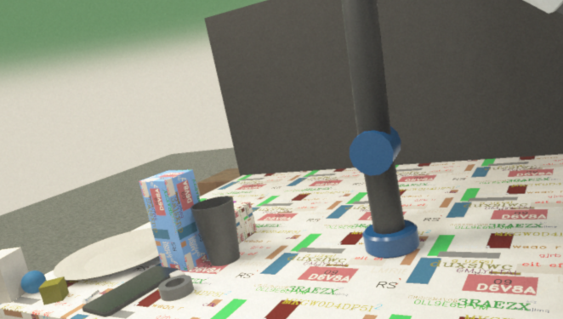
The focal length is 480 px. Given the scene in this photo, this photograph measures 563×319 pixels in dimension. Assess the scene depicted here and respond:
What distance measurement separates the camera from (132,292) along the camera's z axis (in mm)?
825

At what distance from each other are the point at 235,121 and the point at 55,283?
829 millimetres

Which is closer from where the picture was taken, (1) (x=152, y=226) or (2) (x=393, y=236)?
(2) (x=393, y=236)

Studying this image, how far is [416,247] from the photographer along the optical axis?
30.04 inches

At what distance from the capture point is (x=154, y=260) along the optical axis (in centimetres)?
98.0

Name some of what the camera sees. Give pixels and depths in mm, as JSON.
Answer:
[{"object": "block", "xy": [54, 290], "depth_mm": 869}, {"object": "ball", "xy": [32, 281], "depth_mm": 921}, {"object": "phone", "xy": [128, 292], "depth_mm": 828}]

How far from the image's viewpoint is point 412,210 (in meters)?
0.950

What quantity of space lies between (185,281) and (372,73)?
0.444m

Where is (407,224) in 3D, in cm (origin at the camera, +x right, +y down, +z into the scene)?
(20.9, 10.7, 78.9)

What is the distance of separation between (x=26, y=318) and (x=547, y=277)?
0.839m

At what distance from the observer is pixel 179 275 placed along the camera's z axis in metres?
0.837

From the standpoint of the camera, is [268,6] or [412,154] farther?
[268,6]

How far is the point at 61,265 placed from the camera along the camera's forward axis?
1.026 metres

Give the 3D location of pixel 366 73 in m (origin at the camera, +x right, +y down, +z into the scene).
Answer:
(0.126, -0.128, 0.715)

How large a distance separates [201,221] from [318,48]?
70.5 cm

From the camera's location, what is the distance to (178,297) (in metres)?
0.775

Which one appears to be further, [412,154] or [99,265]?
[412,154]

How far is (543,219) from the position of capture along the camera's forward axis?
77.7cm
